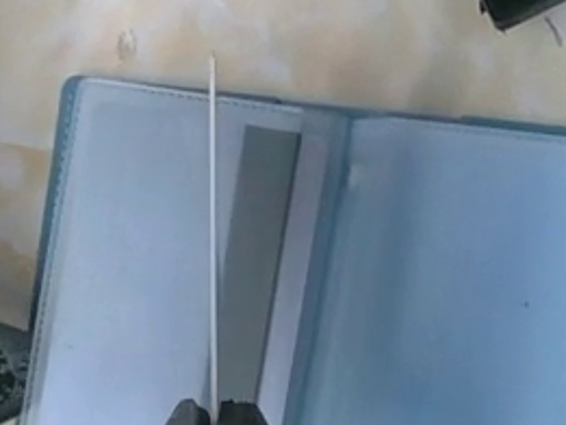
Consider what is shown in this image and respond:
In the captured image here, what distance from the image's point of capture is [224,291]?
20.5 centimetres

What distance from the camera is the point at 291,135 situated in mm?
206

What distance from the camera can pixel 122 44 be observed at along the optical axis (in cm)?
24.5

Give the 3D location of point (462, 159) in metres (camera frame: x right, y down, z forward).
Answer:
(0.037, -0.011, 0.197)

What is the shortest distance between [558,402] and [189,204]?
0.088 meters

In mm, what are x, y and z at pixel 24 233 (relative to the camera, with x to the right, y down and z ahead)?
(-69, 6, 249)

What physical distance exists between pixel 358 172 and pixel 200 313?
0.152 feet

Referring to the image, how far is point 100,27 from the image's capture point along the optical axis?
248 millimetres

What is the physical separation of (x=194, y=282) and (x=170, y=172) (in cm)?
2.6

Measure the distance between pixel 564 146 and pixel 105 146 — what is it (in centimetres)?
10.1

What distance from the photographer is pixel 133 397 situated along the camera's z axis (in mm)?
211

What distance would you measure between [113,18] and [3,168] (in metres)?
0.050

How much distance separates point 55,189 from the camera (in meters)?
0.246

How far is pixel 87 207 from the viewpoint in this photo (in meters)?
0.218

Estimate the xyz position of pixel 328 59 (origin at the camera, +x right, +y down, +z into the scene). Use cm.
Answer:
(1.0, -3.6, 22.5)

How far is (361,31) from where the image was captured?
223 mm

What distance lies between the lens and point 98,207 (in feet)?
0.713

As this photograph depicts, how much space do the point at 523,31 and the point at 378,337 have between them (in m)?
0.074
